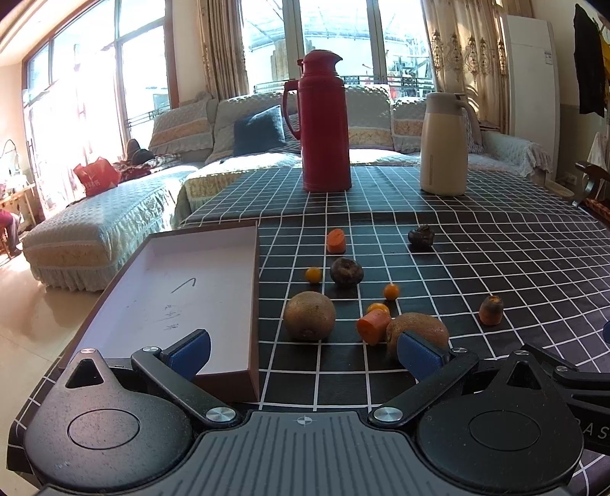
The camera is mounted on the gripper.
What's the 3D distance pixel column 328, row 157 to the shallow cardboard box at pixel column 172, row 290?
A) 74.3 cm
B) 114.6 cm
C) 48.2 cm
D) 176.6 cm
C) 48.2 cm
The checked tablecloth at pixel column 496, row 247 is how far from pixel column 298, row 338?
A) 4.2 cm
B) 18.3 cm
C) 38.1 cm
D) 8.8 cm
C) 38.1 cm
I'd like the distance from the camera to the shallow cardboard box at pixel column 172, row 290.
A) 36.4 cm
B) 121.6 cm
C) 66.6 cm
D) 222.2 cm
A) 36.4 cm
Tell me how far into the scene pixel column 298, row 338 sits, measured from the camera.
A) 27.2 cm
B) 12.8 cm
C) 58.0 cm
A) 27.2 cm
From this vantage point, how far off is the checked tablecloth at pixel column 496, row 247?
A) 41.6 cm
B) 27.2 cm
A) 41.6 cm
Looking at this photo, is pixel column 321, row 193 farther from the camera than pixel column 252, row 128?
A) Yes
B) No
B) No
